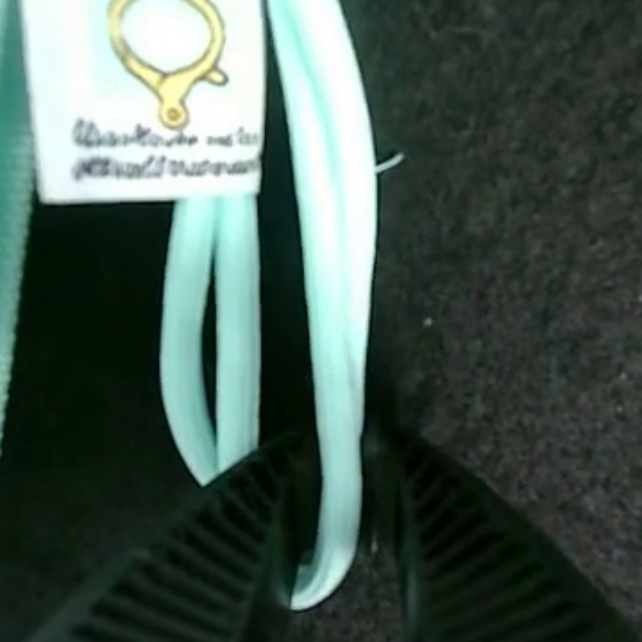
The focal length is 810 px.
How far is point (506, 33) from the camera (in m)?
0.114
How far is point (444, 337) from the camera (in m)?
0.131
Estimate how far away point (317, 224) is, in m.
0.112
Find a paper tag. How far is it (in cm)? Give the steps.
Position in the image: (145, 29)
Edges: (28, 63), (264, 54)
Apparent size = sqrt((264 - 28)^2 + (63 - 54)^2) = 236 px
Real size ≈ 2.9 cm
Distance = focal length * real size / apparent size = 810 * 2.9 / 236 = 10.0 cm
